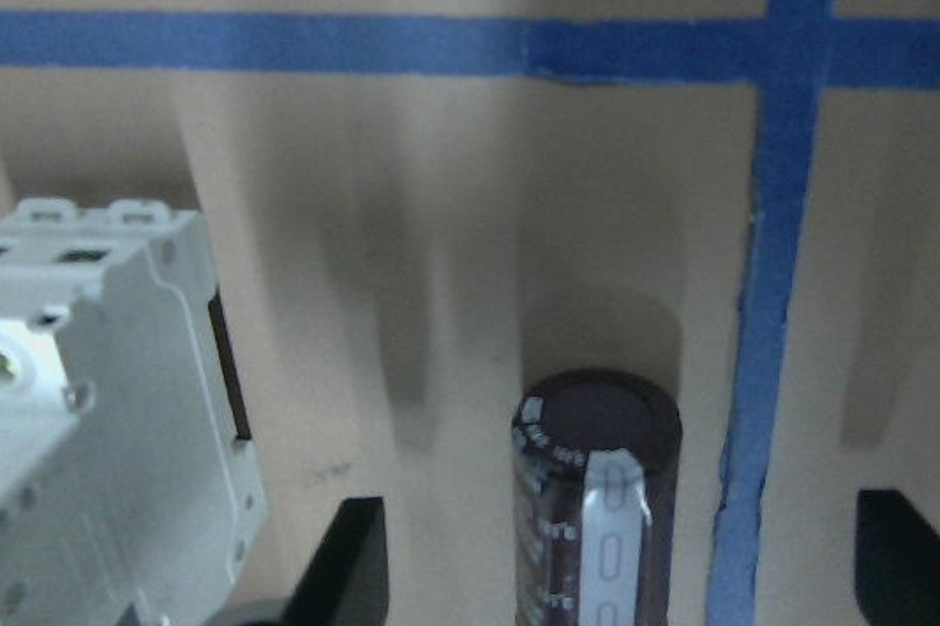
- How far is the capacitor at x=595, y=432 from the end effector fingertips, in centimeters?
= 3
